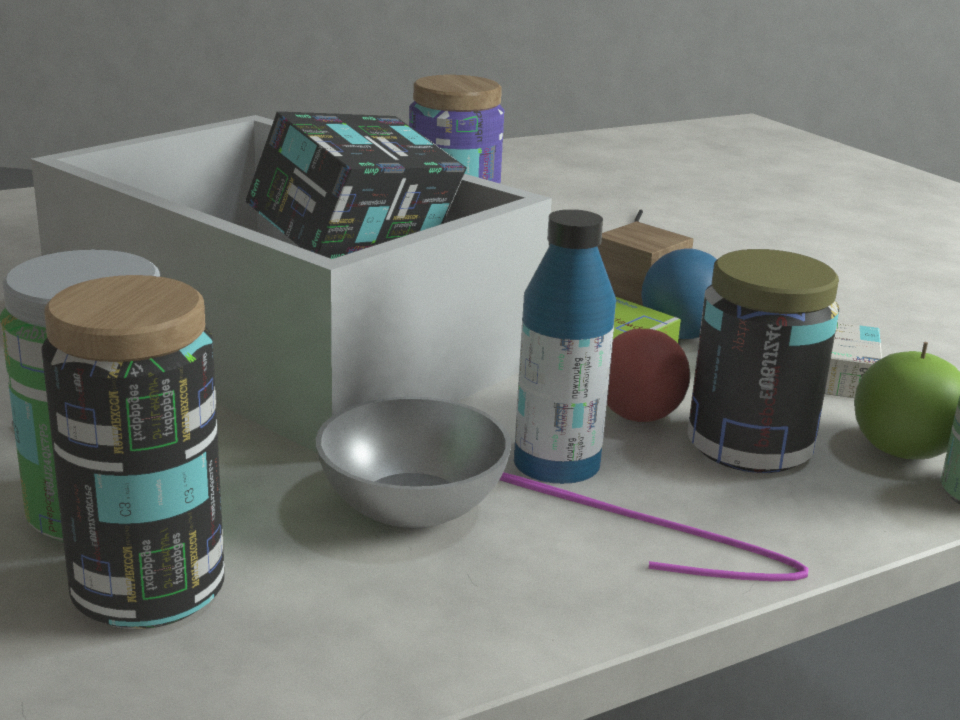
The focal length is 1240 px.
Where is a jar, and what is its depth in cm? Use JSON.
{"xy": [135, 448], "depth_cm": 53.4}
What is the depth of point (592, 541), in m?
0.66
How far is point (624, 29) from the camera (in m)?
3.25
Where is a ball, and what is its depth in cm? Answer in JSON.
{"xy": [680, 287], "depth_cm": 88.2}
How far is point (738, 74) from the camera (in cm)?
325.4
